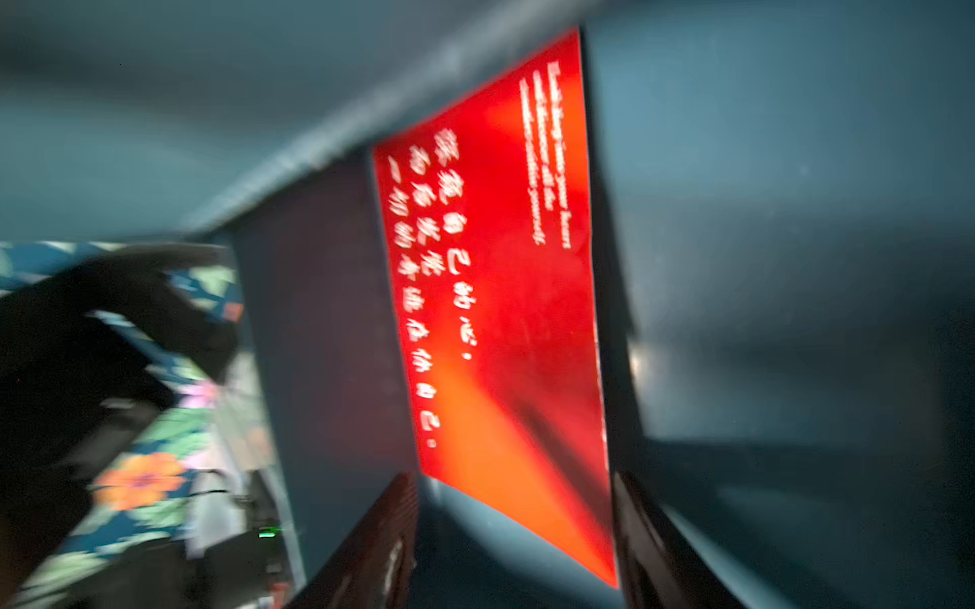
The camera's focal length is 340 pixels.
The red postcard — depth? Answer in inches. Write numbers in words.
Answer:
four inches
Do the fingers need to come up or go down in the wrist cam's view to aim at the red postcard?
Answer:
up
